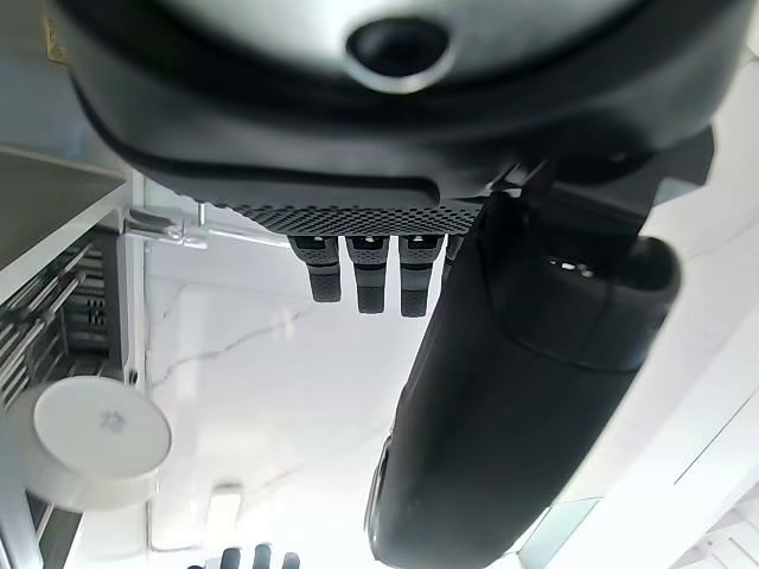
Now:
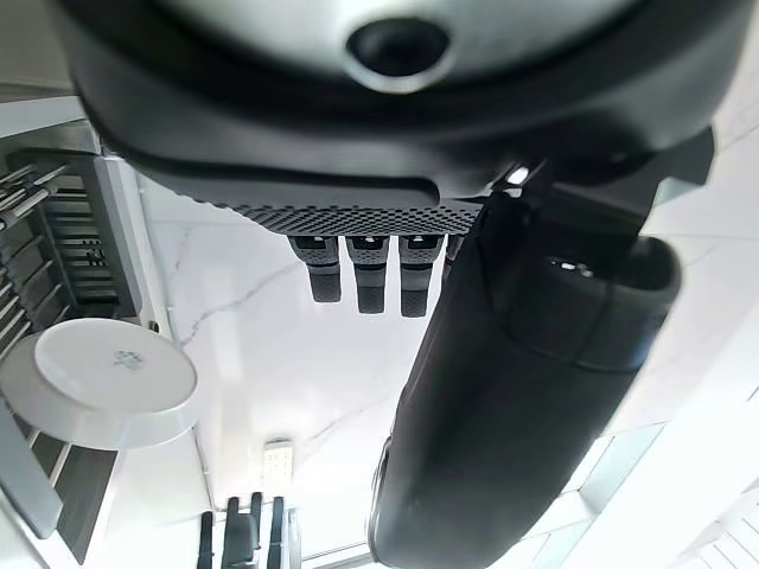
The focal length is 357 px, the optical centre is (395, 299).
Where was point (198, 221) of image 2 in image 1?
[192, 280]
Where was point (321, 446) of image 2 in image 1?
[270, 494]
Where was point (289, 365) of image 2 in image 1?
[253, 415]
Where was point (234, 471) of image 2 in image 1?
[178, 512]
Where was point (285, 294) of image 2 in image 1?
[261, 350]
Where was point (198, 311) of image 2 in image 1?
[176, 358]
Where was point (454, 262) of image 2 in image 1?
on the gripper
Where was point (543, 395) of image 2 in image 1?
on the gripper
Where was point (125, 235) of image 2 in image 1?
[127, 295]
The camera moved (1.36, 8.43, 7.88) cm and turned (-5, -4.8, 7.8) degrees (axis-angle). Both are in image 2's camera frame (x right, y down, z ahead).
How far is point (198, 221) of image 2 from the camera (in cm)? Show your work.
Same point in image 1: (192, 280)
Lens distortion: small
Corrected for the turn = (192, 280) rotated by (5, 4.8, -7.8) degrees = (226, 275)
Shift in y = 275 - 221 = 54 px
Pixels from centre = 275 - 299 = -24 px
Depth = (focal length × move down - pixels from centre × move ahead) / shift = (357 × 8.43 - (-24) × 7.88) / 54 = (3009.51 - (-189.12)) / 54 = 3198.63 / 54 = 59.2 cm
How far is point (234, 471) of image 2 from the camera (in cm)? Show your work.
Same point in image 1: (178, 512)
Lens distortion: small
Corrected for the turn = (178, 512) rotated by (5, 4.8, -7.8) degrees = (252, 487)
Shift in x = 252 - 234 = 18 px
Pixels from centre = 252 - 395 = -143 px
Depth = (focal length × move right - pixels from centre × move ahead) / shift = (357 × 1.36 - (-143) × 7.88) / 18 = (485.52 - (-1126.84)) / 18 = 1612.36 / 18 = 89.6 cm
